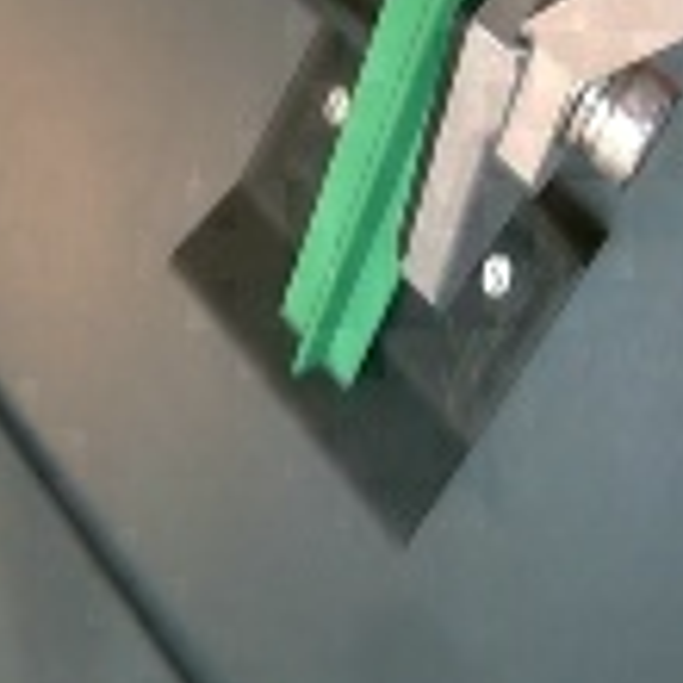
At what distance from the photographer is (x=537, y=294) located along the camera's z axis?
36.5 cm

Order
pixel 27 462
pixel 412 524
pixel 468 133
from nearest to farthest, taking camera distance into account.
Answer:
pixel 468 133 → pixel 412 524 → pixel 27 462

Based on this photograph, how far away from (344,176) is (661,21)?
0.220 m

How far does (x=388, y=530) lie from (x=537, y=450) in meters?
0.061

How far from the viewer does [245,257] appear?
0.386 metres

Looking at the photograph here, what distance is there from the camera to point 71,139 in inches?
16.88

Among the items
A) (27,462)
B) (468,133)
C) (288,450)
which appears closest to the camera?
(468,133)

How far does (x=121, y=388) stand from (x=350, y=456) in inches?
4.92

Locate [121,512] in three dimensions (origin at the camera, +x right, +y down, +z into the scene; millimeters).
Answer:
(-101, 59, 446)

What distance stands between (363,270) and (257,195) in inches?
2.91

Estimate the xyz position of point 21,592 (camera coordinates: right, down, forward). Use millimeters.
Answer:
(-143, 85, 431)

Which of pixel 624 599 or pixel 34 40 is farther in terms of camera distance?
pixel 34 40

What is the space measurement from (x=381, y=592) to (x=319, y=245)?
12.0 centimetres

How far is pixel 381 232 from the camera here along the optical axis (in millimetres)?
325

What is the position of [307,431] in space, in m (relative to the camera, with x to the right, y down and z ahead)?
(-0.014, 0.024, 0.370)

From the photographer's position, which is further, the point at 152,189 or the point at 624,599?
the point at 152,189

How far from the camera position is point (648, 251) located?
35.8 cm

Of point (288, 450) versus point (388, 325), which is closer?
point (388, 325)

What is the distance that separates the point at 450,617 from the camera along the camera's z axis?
0.400 metres

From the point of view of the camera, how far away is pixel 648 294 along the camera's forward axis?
0.360 m

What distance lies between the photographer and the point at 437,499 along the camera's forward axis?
39.5 centimetres

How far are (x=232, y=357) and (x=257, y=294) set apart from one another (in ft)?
0.140

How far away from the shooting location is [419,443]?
1.232 ft
